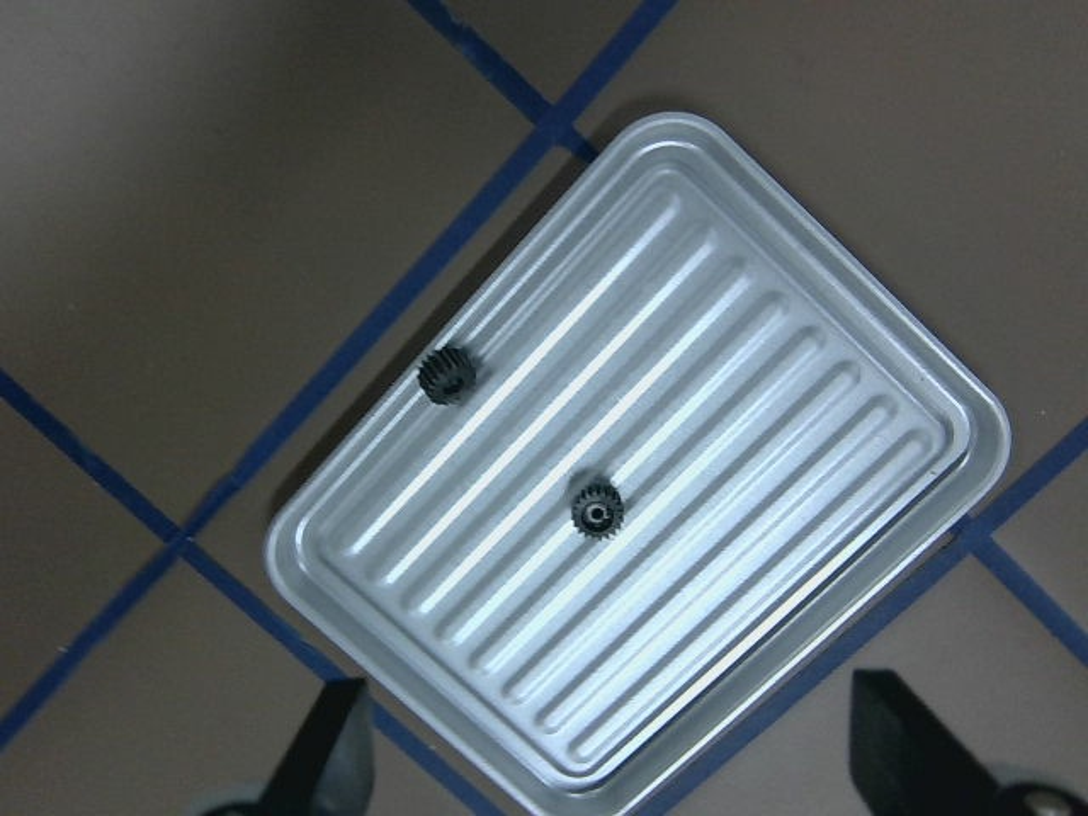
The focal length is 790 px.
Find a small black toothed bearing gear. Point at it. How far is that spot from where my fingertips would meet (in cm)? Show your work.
Where the fingertips would meet: pixel (605, 692), depth ≈ 16.0 cm
Small black toothed bearing gear: pixel (447, 373), depth ≈ 30.4 cm
Ahead = object depth - fingertip depth = 30.4 - 16.0 = 14.4 cm
Right of the fingertips ≈ -5.0 cm
Down from the fingertips ≈ -7.1 cm
Distance = √(ahead² + right² + down²) = √(14.4² + (-5.0)² + (-7.1)²) = 16.8 cm
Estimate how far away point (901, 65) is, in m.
0.277
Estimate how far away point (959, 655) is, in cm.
31.1
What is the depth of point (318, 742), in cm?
12.2
